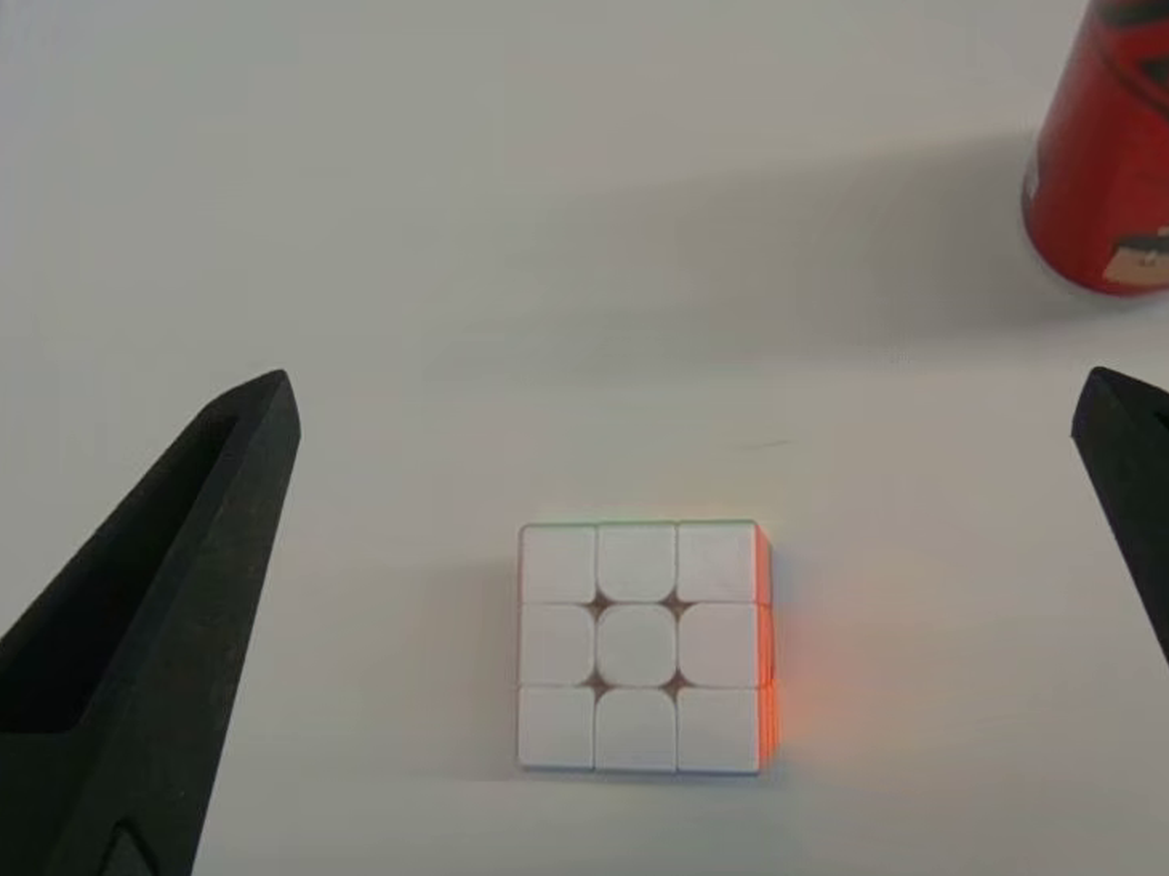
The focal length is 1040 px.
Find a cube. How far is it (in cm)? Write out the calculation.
Position in the image: (631, 713)
Opposite edges: (594, 730), (676, 730)
Apparent size = 676 − 594 = 82 px
Real size ≈ 1.8 cm
Distance from the camera = focal length × real size ÷ apparent size = 1040 × 1.8 ÷ 82 = 22.8 cm
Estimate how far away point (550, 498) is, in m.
0.301
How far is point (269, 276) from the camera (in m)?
0.334
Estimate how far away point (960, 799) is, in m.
0.263
